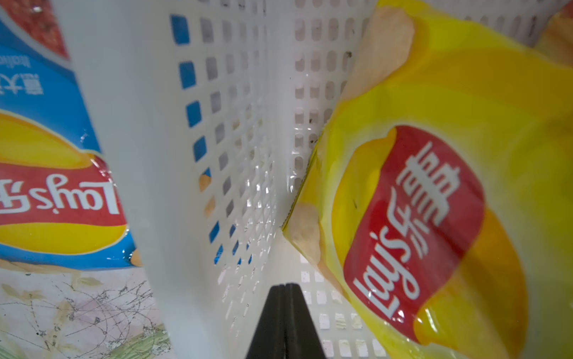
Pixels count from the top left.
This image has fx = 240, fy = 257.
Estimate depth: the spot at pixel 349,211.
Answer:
107 mm.
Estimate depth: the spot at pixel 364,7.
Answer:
129 mm.
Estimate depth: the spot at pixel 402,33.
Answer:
92 mm.
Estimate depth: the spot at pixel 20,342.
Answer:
275 mm.
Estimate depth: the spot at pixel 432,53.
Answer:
82 mm.
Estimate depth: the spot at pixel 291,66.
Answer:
144 mm.
